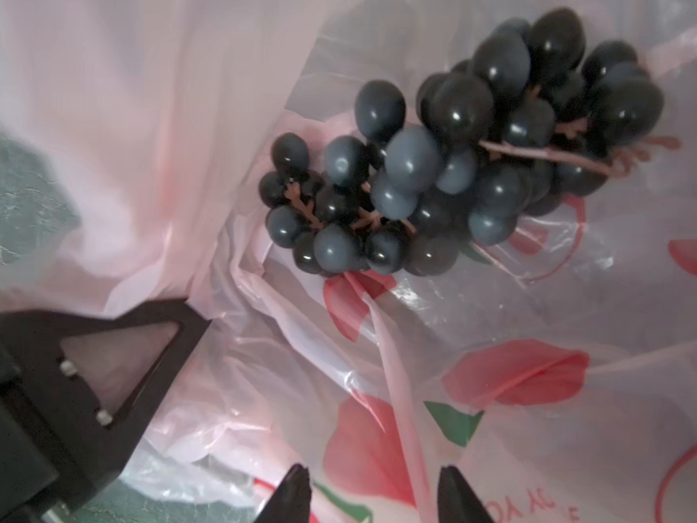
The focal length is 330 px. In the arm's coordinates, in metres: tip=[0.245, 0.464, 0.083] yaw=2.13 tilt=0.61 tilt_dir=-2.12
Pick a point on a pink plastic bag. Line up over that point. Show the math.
Pink plastic bag: pixel (689, 260)
Going straight down, the gripper lands at: (413, 412)
Error right in the image ≈ 0.112 m
Error up in the image ≈ 0.064 m
Image right, in the arm's axes = (cos(yaw), sin(yaw)) = (cos(2.13), sin(2.13)) = (-0.531, 0.848)
Image up, in the arm's axes = (-sin(yaw), cos(yaw)) = (-0.848, -0.531)
Move = error right · image right + error up · image up = 0.112 · (-0.531, 0.848) + 0.064 · (-0.848, -0.531) = (-0.114, 0.061) m
Goal = tip + move = (0.245, 0.464) + (-0.114, 0.061) = (0.131, 0.525) m
Length of the move = √((-0.114)² + 0.061²) = 0.129 m
Lined up already (within 0.02 m)? 0.129 ≥ 0.02, so no
